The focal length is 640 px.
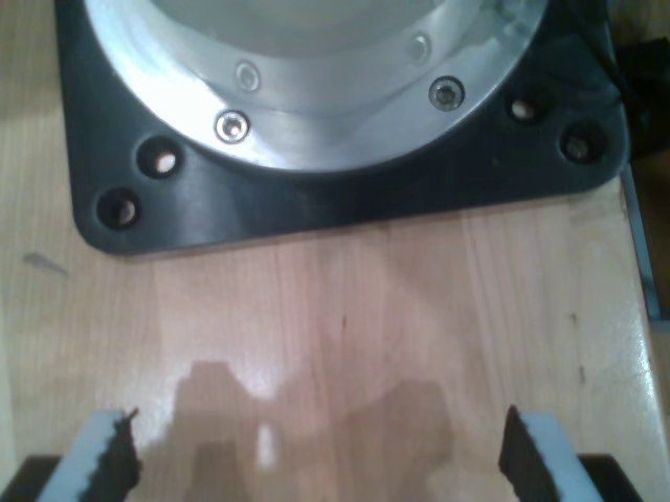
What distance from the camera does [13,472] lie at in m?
0.174

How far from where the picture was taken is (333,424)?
171 millimetres

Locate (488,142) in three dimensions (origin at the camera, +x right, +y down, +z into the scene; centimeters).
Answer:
(3.8, -2.8, 16.0)

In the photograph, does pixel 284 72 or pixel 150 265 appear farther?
pixel 150 265

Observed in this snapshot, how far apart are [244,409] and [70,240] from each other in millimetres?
67

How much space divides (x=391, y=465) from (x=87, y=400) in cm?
8.4

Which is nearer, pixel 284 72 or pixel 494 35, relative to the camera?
pixel 284 72

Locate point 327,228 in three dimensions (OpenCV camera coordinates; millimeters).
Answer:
(-2, -7, 168)

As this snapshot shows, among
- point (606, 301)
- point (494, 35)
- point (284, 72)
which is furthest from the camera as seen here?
point (606, 301)

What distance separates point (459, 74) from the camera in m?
0.138

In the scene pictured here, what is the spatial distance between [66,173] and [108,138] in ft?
0.056

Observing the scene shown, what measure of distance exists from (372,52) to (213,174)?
0.068 meters

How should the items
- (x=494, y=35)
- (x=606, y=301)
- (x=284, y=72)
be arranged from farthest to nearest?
(x=606, y=301), (x=494, y=35), (x=284, y=72)

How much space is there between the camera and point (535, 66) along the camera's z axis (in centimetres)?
15.6

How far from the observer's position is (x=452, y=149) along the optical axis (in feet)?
0.519

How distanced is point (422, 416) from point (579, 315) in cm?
5.0

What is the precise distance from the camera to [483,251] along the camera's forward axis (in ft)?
0.568

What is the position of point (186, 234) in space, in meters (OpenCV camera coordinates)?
(-0.040, -0.006, 0.172)

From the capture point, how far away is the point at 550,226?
173 mm

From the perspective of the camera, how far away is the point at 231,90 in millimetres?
126

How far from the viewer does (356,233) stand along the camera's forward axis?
6.90 inches

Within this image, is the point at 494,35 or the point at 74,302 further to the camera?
the point at 74,302

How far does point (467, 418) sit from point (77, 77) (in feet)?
0.460
